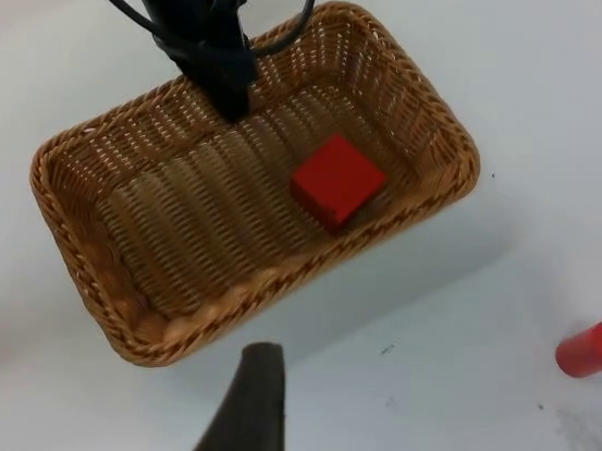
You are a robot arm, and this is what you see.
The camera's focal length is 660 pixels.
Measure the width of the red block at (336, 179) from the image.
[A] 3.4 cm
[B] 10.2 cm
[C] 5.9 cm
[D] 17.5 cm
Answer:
C
